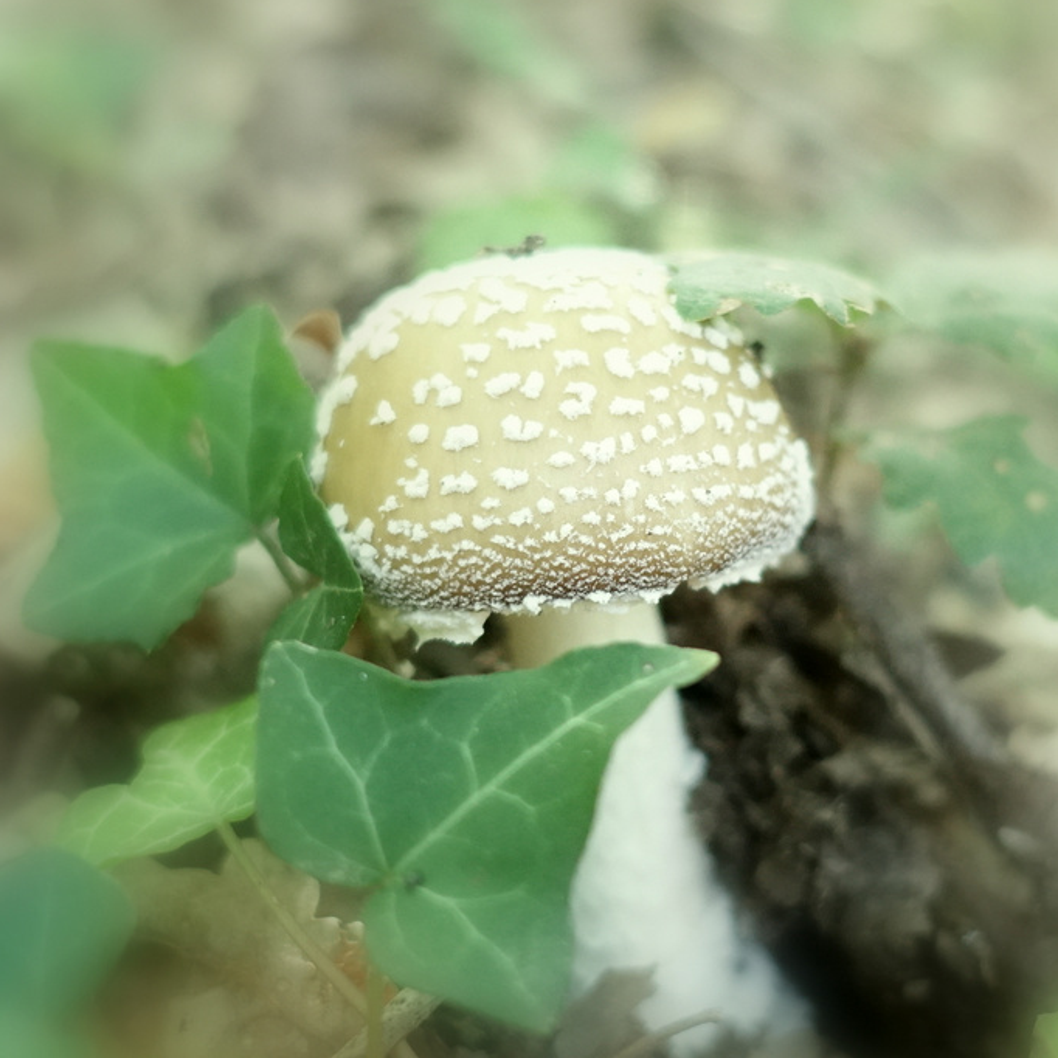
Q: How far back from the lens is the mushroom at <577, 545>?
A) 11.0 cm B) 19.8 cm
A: B
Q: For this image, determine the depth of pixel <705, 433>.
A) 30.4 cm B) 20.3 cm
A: B
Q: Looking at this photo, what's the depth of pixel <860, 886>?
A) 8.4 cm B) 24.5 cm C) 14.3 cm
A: B
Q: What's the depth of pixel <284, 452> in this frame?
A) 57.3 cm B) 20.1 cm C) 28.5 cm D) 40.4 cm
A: B
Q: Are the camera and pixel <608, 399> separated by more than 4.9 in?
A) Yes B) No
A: A
